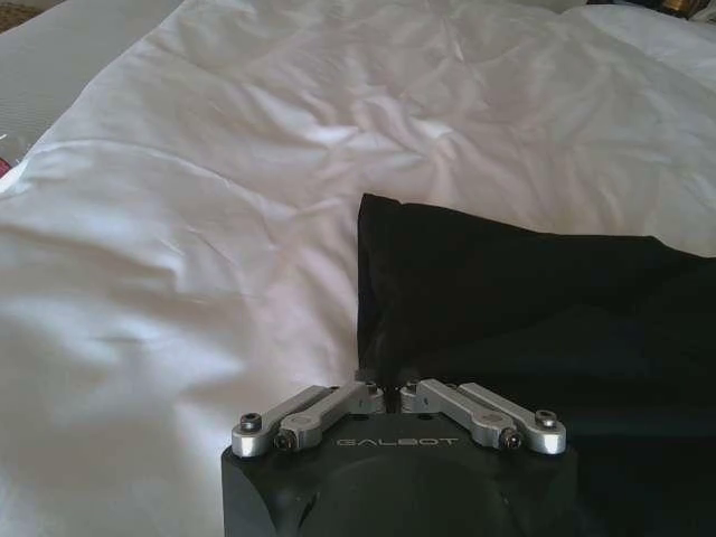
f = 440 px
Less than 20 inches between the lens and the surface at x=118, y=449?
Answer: Yes
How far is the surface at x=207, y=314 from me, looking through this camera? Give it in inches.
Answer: Roughly 10.7 inches
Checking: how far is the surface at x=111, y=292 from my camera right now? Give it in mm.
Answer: Roughly 254 millimeters
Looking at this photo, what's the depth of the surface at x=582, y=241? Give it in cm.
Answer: Roughly 35.5 centimeters
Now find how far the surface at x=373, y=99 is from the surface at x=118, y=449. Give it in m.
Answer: Roughly 0.470 meters
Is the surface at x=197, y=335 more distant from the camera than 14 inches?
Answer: No
